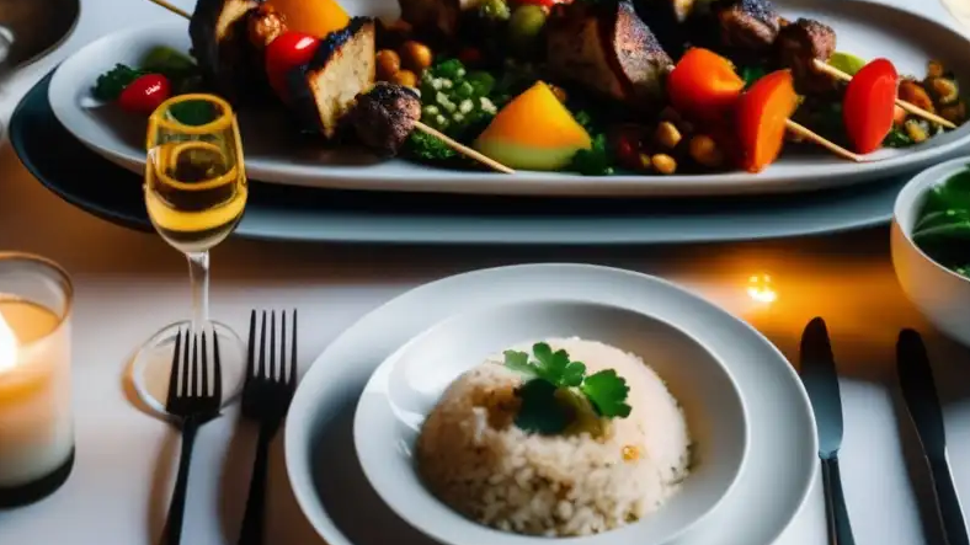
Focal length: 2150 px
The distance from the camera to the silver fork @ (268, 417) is 104.8 centimetres.
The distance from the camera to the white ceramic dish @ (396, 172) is 117.8 centimetres.
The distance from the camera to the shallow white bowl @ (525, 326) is 107.6 centimetres.
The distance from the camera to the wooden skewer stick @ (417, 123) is 118.6 centimetres.
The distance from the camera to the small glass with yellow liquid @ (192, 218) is 104.1 centimetres.
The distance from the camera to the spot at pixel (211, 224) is 104.8 centimetres.
